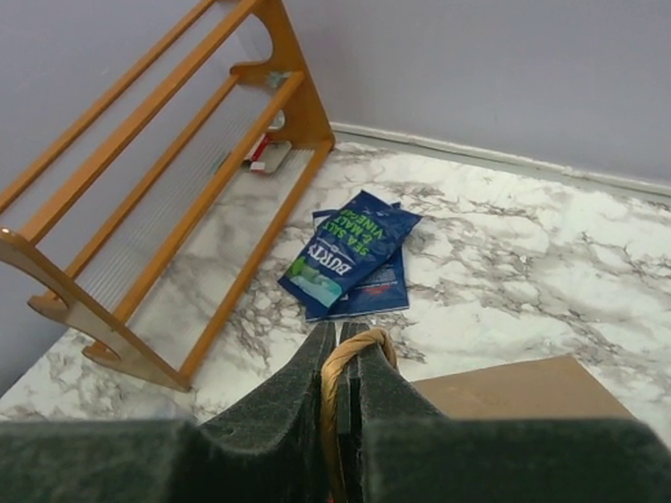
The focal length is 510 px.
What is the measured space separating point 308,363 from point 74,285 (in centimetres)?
47.0

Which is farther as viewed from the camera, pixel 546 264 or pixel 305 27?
pixel 305 27

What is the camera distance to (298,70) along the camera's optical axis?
0.799m

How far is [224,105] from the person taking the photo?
2.714 feet

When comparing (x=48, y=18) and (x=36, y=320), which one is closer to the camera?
(x=48, y=18)

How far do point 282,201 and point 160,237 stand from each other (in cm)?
23.3

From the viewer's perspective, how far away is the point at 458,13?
648 millimetres

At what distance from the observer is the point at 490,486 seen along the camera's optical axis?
30mm

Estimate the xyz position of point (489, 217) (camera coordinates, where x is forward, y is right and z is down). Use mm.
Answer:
(692, 212, -46)

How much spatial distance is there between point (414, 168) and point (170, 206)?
1.222ft

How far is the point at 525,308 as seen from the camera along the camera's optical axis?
1.914 ft

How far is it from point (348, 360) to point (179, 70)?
0.559 meters

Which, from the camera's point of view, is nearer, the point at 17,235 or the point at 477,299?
the point at 17,235

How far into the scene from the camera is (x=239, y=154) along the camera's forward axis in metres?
0.718

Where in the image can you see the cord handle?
(327, 433)

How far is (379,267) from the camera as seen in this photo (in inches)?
26.34

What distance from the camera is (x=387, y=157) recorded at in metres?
0.852

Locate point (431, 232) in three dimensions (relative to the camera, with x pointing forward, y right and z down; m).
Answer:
(0.710, 0.135, -0.027)
